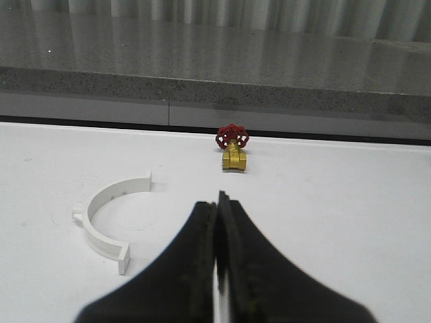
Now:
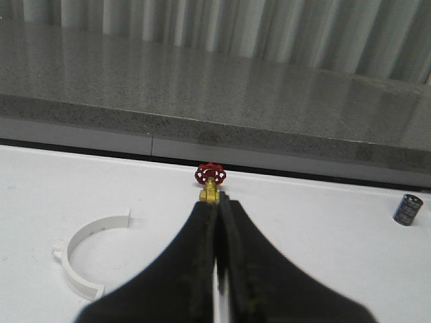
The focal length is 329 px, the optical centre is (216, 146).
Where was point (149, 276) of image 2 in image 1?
on the gripper
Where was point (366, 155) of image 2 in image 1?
[398, 108]
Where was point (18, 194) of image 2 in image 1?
[35, 165]
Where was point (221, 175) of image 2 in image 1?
[243, 138]
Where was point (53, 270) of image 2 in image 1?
[74, 232]
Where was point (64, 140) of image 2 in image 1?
[79, 113]
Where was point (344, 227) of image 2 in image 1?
[381, 183]
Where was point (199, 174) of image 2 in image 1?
[220, 138]
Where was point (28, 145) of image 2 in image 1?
[43, 121]
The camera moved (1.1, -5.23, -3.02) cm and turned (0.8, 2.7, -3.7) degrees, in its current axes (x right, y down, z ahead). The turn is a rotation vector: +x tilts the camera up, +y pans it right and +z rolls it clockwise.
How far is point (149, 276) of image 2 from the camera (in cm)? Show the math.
In image 1: it moves with the camera, so can't triangulate
Depth by eye ~ 7.1 cm
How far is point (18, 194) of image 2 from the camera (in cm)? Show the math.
In image 1: (35, 165)
Lens distortion: small
Without the rotation = (35, 165) rotated by (-0.8, -2.7, 3.7) degrees = (13, 158)
Disparity in y = 158 - 194 = -36 px
Pixels from centre = 158 - 146 = 12 px
Depth = (focal length * move down - pixels from centre * move ahead) / disparity = (329 * (-5.23) - 12 * (-3.02)) / (-36) = (-1720.67 - (-36.24)) / (-36) = -1684.43 / (-36) = 46.8 cm
